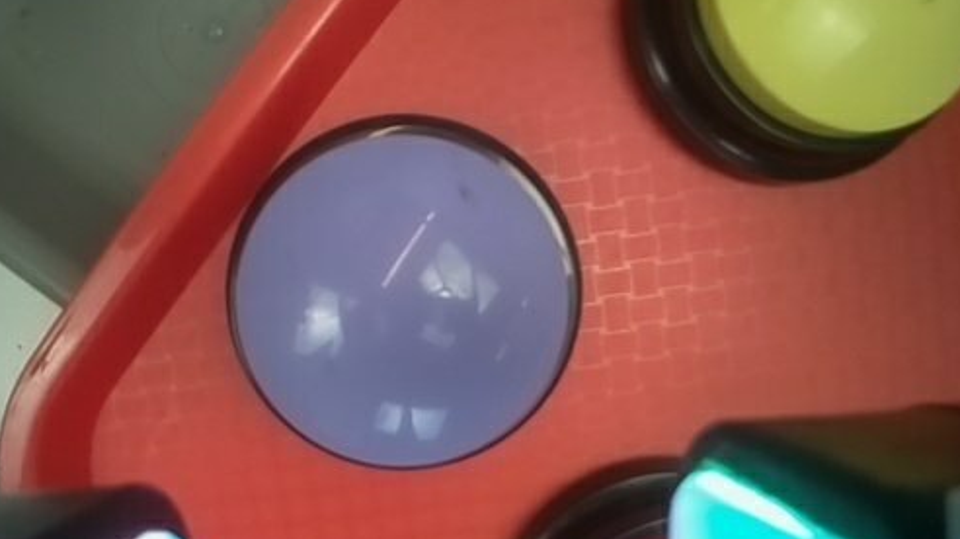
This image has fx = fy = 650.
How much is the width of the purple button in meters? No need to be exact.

0.07 metres

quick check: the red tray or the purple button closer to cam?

The purple button

